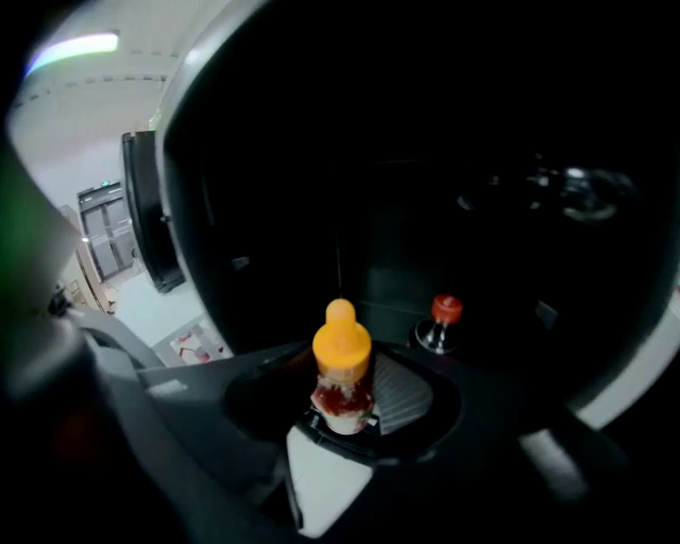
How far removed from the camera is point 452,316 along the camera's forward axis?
134mm

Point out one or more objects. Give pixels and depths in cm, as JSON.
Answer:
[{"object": "rounded orange cap", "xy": [341, 357], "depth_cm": 8.1}, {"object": "red cap", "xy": [446, 310], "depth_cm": 13.6}]

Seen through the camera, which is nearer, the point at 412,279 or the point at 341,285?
the point at 412,279

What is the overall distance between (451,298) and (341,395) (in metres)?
0.134

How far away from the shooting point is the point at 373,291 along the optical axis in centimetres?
40.7

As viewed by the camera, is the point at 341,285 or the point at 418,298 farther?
the point at 341,285

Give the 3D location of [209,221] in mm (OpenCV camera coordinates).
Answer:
(-141, -50, 140)

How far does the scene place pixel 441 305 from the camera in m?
0.141

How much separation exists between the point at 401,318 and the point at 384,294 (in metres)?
0.082

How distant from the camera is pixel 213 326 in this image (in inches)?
6.37

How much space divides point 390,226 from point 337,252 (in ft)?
0.484

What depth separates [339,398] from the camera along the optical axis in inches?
3.52

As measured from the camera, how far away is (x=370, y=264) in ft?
1.245

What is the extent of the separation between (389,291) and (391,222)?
0.169 metres

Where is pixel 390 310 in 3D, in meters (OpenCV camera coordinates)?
(0.130, 0.113, 0.407)

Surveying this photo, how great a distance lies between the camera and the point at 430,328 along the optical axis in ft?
0.502

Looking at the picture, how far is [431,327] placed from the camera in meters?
0.152
